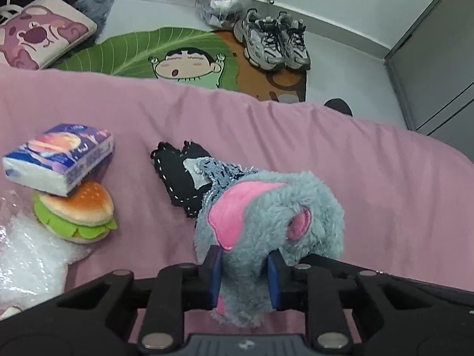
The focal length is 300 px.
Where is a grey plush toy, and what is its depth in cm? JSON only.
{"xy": [253, 214], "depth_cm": 14.1}
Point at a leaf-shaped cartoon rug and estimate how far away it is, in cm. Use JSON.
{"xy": [184, 55], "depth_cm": 89.1}
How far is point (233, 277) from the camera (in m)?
0.14
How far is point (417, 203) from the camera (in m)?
0.28
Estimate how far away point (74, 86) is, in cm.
22.7
